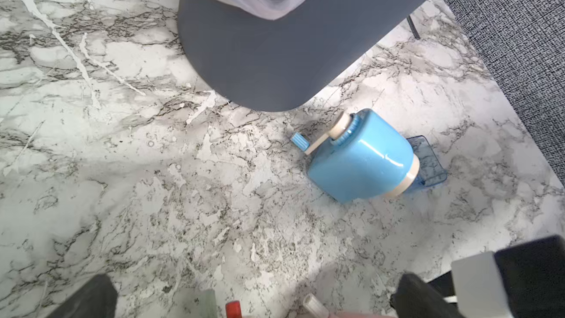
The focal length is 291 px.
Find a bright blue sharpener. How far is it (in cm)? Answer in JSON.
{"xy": [360, 164], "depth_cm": 24.8}
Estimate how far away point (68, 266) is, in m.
0.193
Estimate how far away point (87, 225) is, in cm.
20.6
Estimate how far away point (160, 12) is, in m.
0.306
